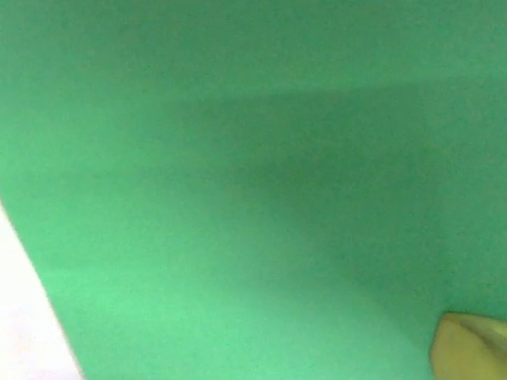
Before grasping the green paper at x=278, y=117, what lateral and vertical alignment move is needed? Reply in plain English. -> The offset is 1.1 cm right and 4.3 cm up.
